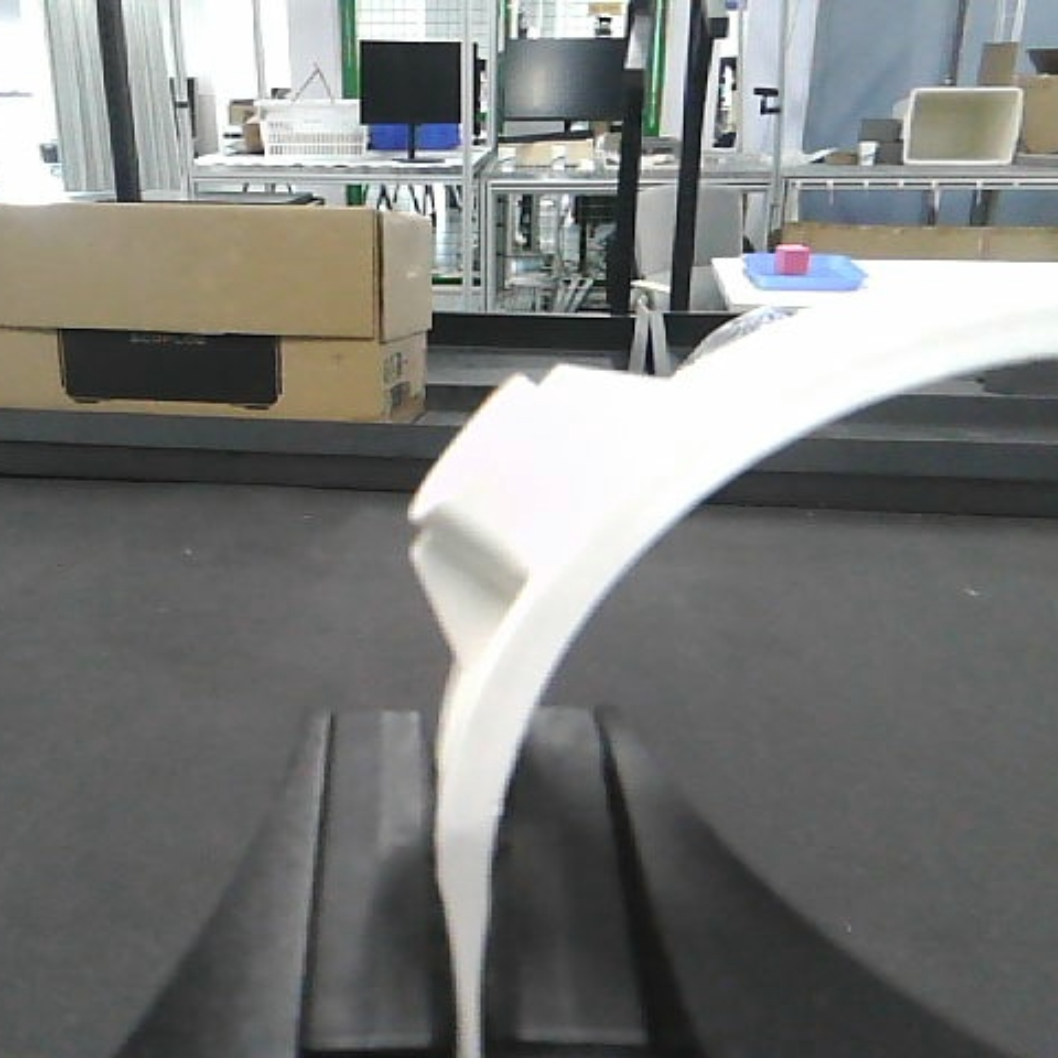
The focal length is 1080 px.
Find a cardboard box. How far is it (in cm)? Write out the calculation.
Pixel: (150, 307)
Endpoints: (187, 412), (194, 205)
Apparent size = sqrt((194 - 187)^2 + (412 - 205)^2) = 207 px
Physical size: about 22.5 cm
Distance from the camera = focal length * physical size / apparent size = 1080 * 22.5 / 207 = 117.4 cm
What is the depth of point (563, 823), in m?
0.09
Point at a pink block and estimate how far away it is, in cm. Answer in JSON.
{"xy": [794, 258], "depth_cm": 236.4}
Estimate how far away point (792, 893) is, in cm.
60.1
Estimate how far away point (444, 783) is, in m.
0.08
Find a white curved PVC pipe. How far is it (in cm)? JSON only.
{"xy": [574, 468], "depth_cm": 8.5}
